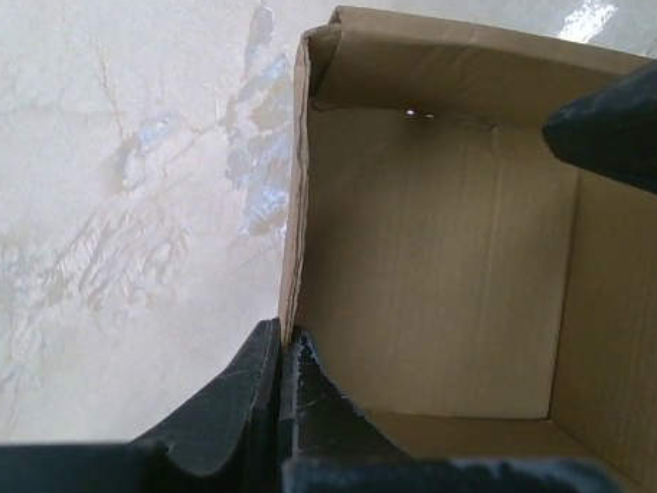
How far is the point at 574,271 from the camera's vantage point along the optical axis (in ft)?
0.619

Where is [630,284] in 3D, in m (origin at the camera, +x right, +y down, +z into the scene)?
(0.087, 0.011, 0.163)

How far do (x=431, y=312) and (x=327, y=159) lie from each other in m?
0.060

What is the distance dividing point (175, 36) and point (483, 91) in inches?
7.84

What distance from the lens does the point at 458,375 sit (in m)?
0.188

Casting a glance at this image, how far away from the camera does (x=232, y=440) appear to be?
2.95 inches

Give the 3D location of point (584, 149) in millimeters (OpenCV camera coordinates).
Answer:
(49, -19, 108)

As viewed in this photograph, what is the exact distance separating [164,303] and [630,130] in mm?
246

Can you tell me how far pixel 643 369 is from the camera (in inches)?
6.11

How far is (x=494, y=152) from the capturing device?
186 mm

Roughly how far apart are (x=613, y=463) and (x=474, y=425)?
0.040 m

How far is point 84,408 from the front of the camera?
0.993 feet

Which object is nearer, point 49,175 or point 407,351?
point 407,351

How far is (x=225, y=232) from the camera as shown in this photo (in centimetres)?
28.4

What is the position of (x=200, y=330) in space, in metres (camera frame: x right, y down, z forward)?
(-0.065, 0.043, 0.286)

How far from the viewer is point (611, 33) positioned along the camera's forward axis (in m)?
0.239

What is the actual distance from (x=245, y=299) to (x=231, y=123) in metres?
0.089

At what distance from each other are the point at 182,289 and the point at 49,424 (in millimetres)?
113

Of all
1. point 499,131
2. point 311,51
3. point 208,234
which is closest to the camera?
point 311,51

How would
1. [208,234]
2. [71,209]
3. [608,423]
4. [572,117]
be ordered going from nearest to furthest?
[572,117] → [608,423] → [208,234] → [71,209]

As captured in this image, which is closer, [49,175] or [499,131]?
[499,131]

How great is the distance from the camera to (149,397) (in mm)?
292

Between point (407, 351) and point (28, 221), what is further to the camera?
point (28, 221)
